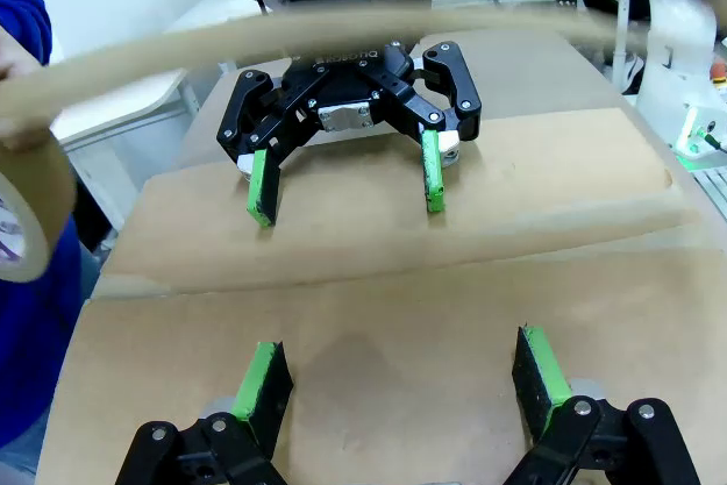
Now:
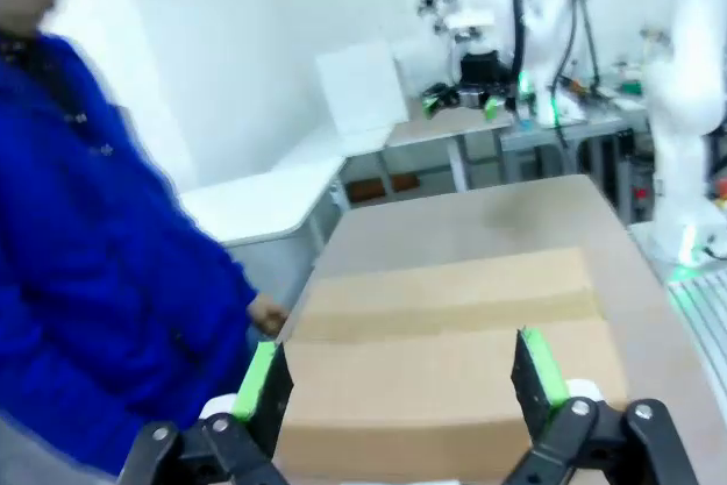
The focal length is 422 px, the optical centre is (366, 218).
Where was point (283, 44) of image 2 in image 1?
out of view
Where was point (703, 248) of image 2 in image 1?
[705, 136]
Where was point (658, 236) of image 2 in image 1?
[646, 114]
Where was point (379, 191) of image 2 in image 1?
hidden
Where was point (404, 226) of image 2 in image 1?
hidden
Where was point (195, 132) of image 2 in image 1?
[65, 11]
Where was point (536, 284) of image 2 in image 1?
[573, 175]
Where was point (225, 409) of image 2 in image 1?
on the gripper
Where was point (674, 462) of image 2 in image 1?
on the gripper
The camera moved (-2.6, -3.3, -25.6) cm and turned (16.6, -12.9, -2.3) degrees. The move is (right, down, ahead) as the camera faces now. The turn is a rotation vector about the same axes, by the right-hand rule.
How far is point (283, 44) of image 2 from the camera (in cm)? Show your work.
Same point in image 1: out of view, so can't triangulate
Depth by eye ≈ 296.7 cm
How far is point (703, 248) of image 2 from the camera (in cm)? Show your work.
Same point in image 1: (705, 136)
Lens distortion: too large to triangulate
Depth by eye ≈ 65.0 cm
